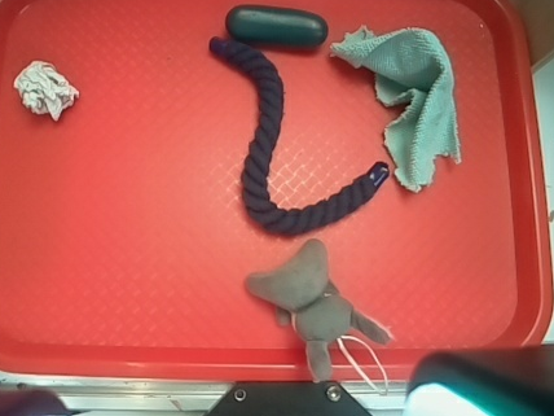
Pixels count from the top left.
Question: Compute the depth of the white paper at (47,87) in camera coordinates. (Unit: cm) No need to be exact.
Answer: Around 28 centimetres.

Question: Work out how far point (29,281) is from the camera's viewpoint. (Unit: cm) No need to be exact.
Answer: That's 28 centimetres.

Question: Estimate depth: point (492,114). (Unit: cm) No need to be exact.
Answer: 33 centimetres.

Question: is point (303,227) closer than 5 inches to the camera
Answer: No

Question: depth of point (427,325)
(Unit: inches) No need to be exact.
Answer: Roughly 11 inches.

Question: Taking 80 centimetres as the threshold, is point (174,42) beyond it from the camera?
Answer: No

